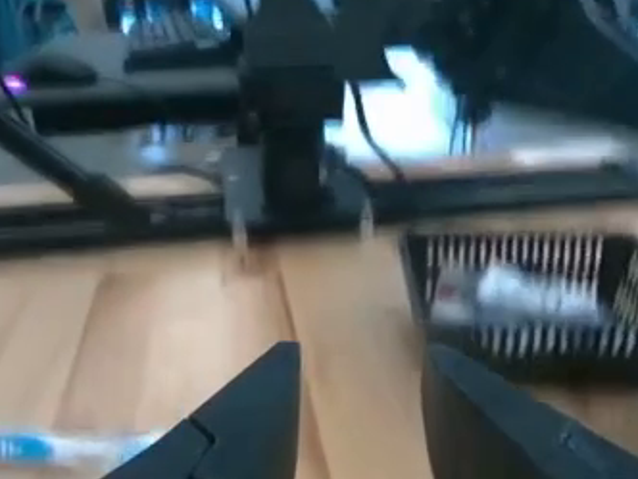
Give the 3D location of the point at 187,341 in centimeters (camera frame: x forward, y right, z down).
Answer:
(39.3, -8.3, 6.5)

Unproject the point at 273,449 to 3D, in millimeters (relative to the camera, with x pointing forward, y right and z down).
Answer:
(74, -5, 25)

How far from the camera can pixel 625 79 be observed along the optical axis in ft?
0.655

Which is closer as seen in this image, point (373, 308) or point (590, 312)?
point (590, 312)

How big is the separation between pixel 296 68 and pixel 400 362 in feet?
0.757

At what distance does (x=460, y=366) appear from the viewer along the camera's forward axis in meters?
0.093

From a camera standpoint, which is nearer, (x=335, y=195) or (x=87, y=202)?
(x=87, y=202)

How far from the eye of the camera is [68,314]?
0.423 metres

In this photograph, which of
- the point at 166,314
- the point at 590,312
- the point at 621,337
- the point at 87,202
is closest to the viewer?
the point at 621,337

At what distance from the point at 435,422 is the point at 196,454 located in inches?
1.78

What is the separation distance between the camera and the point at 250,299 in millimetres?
439

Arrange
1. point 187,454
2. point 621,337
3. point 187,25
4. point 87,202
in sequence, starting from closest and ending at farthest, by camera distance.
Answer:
point 187,454, point 621,337, point 87,202, point 187,25

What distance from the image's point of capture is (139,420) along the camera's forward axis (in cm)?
32.6

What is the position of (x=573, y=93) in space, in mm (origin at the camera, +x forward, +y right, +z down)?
(206, 83, -48)

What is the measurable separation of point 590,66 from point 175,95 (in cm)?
66.6

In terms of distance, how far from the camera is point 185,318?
41.6 centimetres

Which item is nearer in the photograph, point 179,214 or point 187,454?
point 187,454

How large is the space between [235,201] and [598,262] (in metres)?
0.290

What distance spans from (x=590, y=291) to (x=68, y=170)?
1.294ft

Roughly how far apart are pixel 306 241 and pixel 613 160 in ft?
1.133

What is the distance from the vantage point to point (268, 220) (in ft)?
1.677

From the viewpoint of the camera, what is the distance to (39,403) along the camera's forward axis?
0.340 m

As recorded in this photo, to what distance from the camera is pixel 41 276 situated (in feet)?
1.552
